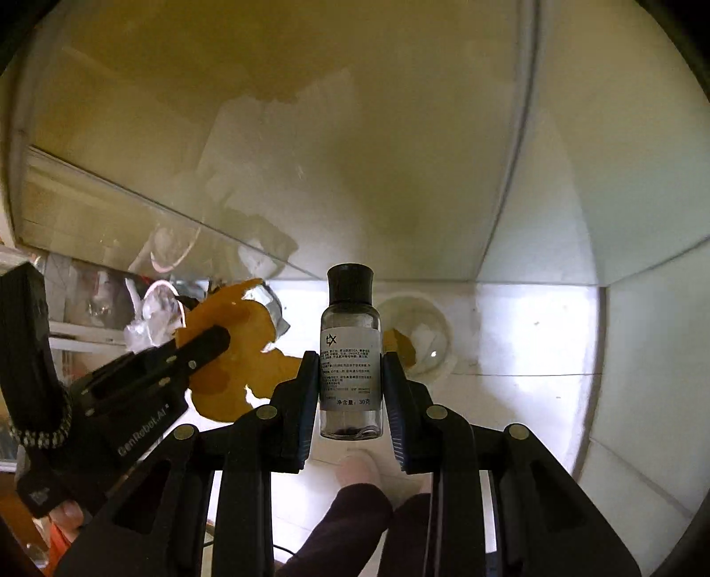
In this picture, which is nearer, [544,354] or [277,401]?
[277,401]

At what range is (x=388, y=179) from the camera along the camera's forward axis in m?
0.166

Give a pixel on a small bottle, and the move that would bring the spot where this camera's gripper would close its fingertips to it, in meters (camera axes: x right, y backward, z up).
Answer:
(350, 355), offset (0.000, 0.021, 0.011)

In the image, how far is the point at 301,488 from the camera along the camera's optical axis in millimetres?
594

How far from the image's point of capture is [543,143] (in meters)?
0.097

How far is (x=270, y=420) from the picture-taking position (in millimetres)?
73

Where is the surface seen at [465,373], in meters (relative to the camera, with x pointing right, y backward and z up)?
(0.230, -0.484, -0.157)

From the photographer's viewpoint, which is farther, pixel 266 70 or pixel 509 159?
pixel 509 159

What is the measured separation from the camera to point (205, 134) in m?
0.118

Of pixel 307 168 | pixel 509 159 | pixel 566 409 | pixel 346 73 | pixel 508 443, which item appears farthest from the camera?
pixel 566 409

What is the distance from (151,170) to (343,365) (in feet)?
0.625

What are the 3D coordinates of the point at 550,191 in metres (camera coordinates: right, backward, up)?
(0.140, -0.140, 0.069)

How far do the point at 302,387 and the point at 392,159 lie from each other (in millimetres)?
128

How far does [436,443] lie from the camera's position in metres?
0.068

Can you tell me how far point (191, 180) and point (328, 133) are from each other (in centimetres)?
11.8

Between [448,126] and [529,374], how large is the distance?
0.515 metres

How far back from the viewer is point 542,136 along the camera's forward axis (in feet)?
0.304

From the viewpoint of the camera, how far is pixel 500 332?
46.9 centimetres
